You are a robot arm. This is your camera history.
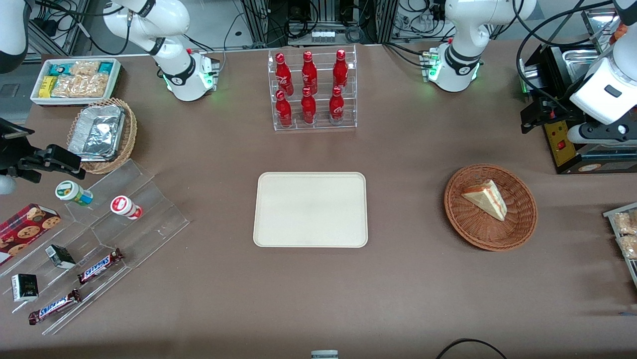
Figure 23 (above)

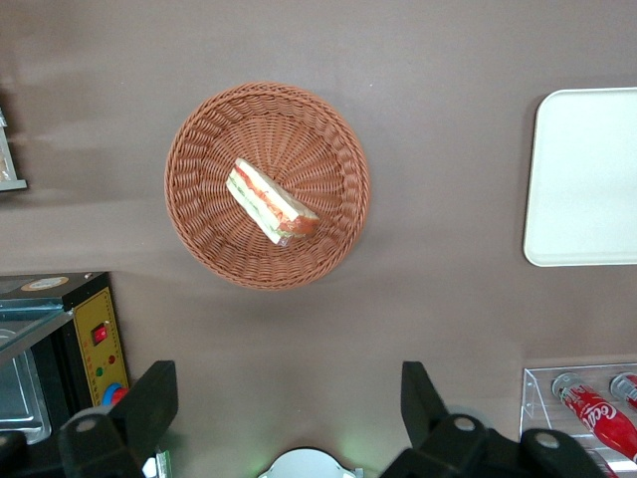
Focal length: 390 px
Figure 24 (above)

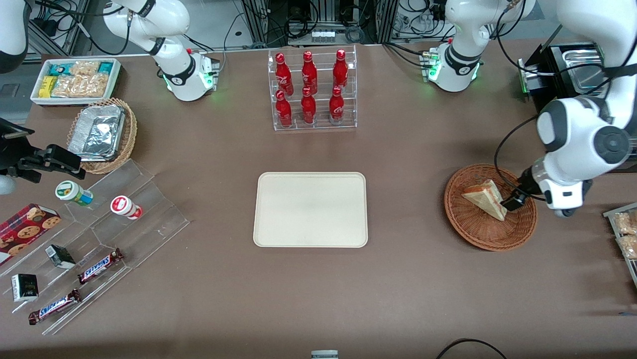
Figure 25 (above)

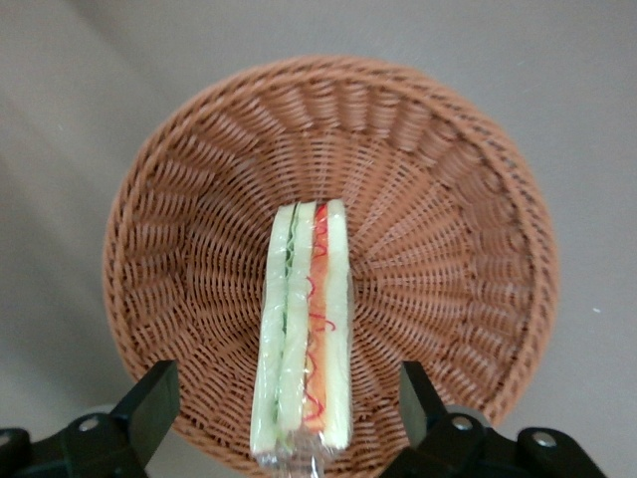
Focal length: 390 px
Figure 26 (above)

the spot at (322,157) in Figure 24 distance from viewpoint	58 cm
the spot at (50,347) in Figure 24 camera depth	51 cm
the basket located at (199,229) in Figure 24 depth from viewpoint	59 cm
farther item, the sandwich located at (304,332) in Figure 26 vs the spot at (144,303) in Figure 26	the spot at (144,303) in Figure 26
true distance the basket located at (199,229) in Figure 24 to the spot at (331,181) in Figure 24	21 cm
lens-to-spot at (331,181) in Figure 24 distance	59 cm
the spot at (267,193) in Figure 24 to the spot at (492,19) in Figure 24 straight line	40 cm
